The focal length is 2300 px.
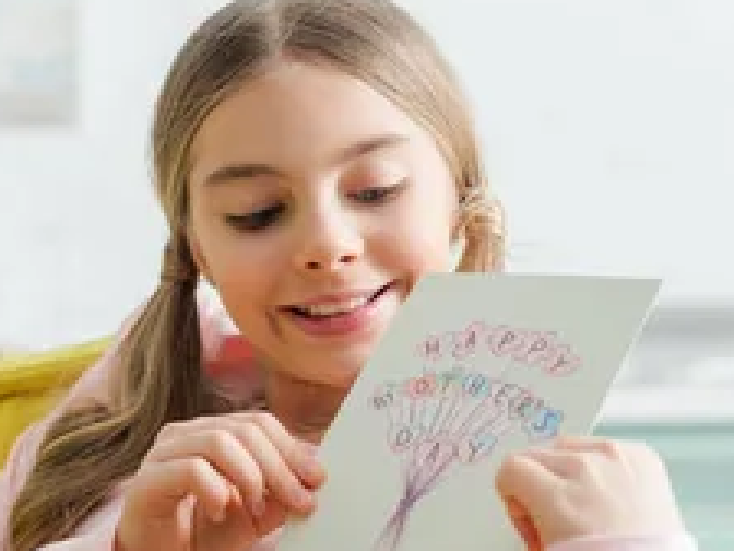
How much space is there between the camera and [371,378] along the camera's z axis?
1353mm

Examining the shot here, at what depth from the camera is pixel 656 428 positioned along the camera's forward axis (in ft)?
10.9

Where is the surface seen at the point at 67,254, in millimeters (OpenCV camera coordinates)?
(-492, -34, 3763)

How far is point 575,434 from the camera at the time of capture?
1.23m

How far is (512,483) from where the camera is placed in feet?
3.99

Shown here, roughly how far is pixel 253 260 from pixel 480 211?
0.18 m

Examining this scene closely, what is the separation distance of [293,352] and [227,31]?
0.73 feet

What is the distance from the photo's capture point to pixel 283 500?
52.8 inches

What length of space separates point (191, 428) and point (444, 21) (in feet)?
8.43

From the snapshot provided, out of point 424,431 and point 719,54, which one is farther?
point 719,54

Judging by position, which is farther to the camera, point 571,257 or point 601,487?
point 571,257

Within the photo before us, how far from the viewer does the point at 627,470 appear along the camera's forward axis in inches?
47.8

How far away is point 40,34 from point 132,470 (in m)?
2.31

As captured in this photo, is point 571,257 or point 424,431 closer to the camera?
point 424,431

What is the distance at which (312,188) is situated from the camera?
1462 mm

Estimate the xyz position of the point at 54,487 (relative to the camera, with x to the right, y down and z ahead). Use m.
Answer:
(-0.21, 0.14, 1.54)

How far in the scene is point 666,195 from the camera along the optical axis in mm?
3917

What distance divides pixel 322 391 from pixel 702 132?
8.06ft

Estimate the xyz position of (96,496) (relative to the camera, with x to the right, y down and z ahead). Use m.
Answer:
(-0.18, 0.15, 1.53)

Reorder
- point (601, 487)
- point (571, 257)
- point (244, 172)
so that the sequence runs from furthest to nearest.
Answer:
point (571, 257), point (244, 172), point (601, 487)

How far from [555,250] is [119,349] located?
2.29m

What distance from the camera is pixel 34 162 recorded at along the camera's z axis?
3.76 metres

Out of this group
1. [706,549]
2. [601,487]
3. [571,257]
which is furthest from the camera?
[571,257]
